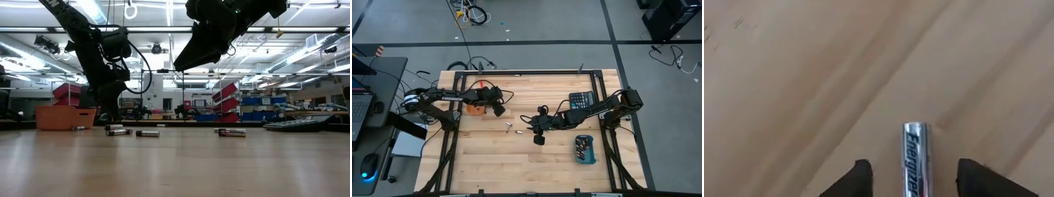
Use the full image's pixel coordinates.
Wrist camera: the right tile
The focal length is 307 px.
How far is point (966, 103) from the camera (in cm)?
14.4
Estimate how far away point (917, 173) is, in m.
0.13
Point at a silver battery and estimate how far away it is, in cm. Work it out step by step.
Location: (916, 179)
Edge pixels: (904, 180), (931, 180)
Span in the image = 931 - 904 = 27 px
True span: about 1.2 cm
Distance from the camera = focal length * true span / span in the image = 307 * 1.2 / 27 = 13.6 cm
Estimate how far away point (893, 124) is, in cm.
14.7
